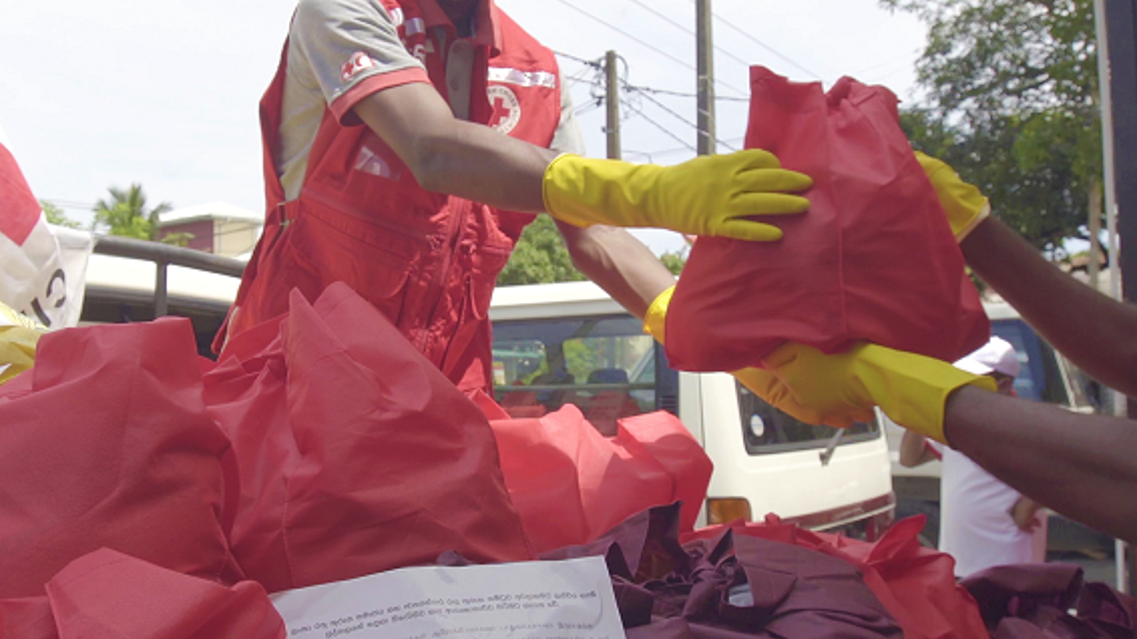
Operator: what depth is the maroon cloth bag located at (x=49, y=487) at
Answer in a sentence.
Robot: From the lens, the maroon cloth bag located at (x=49, y=487) is about 5 ft away.
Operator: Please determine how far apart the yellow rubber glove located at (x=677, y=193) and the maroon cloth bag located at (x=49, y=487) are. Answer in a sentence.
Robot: From the yellow rubber glove located at (x=677, y=193) to the maroon cloth bag located at (x=49, y=487) it is 2 ft.
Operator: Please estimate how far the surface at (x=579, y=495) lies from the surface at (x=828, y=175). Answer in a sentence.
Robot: The distance from the surface at (x=579, y=495) to the surface at (x=828, y=175) is 2 ft.
